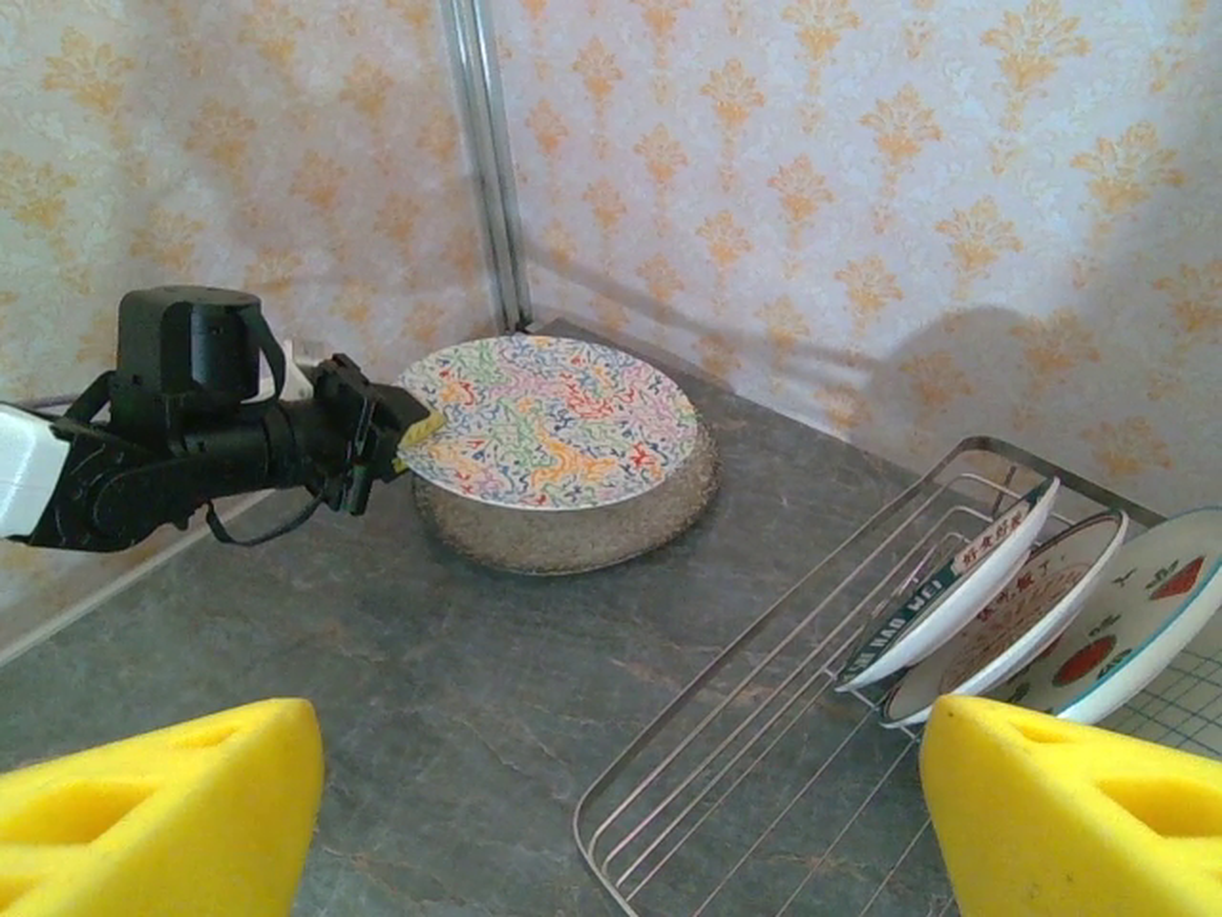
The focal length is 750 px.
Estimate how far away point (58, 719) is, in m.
0.52
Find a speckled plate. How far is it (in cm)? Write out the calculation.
Position in the image: (558, 421)
Endpoints: (445, 422), (697, 422)
Apparent size = 697 - 445 = 252 px
True size ≈ 20.5 cm
Depth = focal length · true size / apparent size = 750 · 20.5 / 252 = 61.0 cm
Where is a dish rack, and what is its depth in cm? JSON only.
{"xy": [766, 797], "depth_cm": 45.8}
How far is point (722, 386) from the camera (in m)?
0.77
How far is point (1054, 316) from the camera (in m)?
0.52
